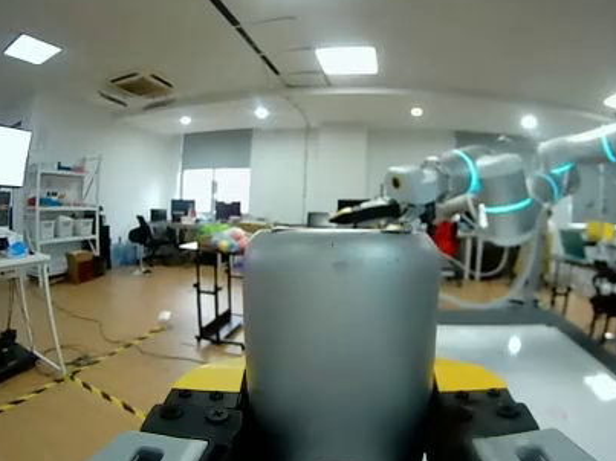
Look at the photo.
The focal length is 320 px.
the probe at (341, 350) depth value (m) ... 0.07
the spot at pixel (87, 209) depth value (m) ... 4.00
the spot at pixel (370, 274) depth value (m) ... 0.07
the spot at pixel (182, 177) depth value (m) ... 5.60
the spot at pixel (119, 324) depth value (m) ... 2.44
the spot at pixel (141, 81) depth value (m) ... 3.43
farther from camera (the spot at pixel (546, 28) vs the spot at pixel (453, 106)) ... spot at pixel (453, 106)
